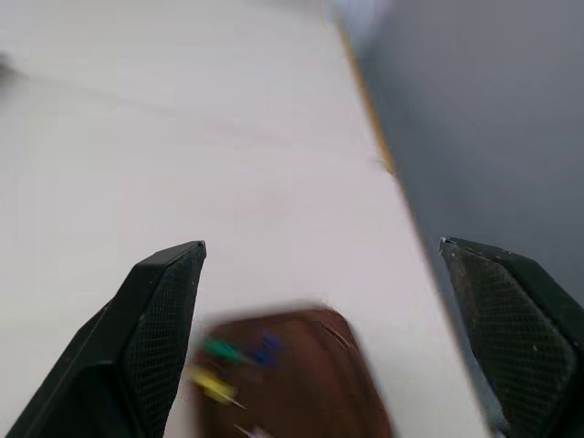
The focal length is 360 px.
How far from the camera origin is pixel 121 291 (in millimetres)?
68

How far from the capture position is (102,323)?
62mm

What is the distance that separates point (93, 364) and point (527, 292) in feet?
0.254

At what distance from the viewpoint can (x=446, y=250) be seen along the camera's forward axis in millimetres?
100

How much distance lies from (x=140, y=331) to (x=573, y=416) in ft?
0.242

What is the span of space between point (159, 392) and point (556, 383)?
0.232 ft

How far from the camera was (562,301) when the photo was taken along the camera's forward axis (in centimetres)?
6.4

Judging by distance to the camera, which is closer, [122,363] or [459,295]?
[122,363]

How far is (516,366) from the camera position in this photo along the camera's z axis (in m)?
0.069

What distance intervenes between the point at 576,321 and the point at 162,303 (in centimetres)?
7.5

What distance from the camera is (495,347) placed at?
0.249 feet

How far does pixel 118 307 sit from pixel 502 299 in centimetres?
7.6

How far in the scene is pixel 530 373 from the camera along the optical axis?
0.065 metres

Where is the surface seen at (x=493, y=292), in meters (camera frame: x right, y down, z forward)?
(0.045, 0.016, 0.077)

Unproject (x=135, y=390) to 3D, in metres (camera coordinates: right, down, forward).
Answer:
(-0.026, 0.029, 0.060)

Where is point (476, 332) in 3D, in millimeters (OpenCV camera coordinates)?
(45, 27, 84)

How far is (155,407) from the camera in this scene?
67 mm

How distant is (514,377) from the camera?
0.229 feet

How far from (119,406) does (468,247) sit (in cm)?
8.3
